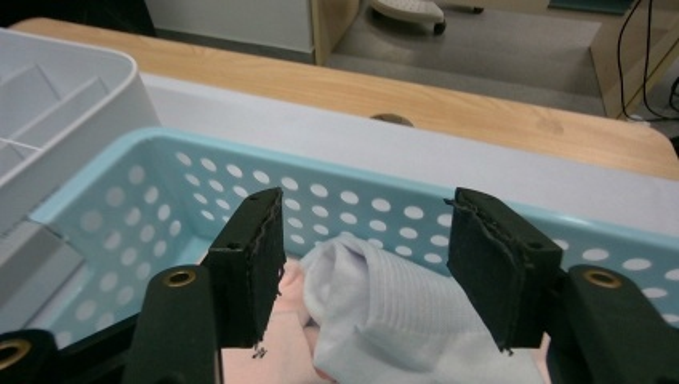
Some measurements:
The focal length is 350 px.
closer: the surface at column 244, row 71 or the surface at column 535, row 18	surface at column 244, row 71
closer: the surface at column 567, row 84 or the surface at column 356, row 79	surface at column 356, row 79
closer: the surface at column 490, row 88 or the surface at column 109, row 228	surface at column 109, row 228
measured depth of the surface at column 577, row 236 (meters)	0.137
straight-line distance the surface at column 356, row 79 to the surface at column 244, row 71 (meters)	0.129
